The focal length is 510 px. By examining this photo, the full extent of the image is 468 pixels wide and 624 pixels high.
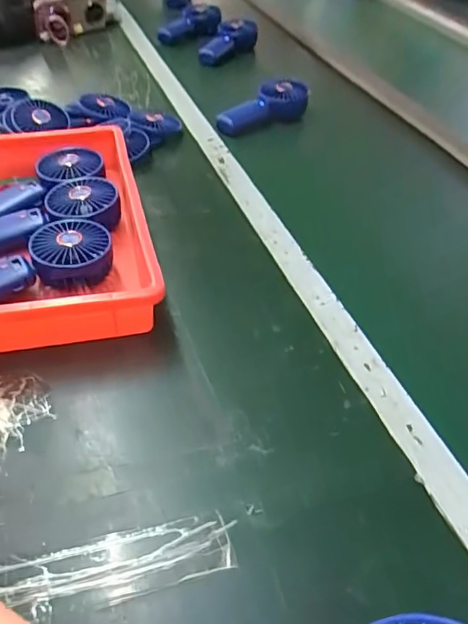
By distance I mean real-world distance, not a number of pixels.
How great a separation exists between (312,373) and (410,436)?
4.07 inches

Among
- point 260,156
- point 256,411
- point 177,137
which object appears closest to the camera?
point 256,411

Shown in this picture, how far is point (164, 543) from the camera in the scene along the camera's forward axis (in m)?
0.352

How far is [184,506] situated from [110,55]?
103.5cm

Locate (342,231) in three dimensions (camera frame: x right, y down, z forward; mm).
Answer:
(252, -185, 1251)

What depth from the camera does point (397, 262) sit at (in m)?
1.317

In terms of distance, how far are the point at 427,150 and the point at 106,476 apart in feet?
3.195

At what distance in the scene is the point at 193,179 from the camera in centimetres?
77.1

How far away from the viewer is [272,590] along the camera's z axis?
33.4 cm

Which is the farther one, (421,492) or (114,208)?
(114,208)

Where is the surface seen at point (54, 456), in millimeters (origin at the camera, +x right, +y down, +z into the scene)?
(-148, 119, 396)

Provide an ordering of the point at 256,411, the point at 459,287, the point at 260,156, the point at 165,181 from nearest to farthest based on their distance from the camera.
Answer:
the point at 256,411 < the point at 165,181 < the point at 260,156 < the point at 459,287

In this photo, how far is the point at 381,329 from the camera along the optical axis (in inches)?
55.57

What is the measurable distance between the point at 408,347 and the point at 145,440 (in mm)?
1122

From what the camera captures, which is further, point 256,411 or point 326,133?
point 326,133

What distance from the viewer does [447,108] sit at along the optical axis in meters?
1.540

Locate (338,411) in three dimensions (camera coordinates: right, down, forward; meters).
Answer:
(0.093, 0.090, 0.458)

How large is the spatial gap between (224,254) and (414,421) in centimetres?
30.0

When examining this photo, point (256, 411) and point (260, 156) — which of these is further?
point (260, 156)

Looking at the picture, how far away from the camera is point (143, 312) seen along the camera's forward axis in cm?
48.0

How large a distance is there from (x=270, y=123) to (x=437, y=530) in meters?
0.756

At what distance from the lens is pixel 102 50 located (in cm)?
113.9

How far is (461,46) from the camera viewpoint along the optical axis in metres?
1.450
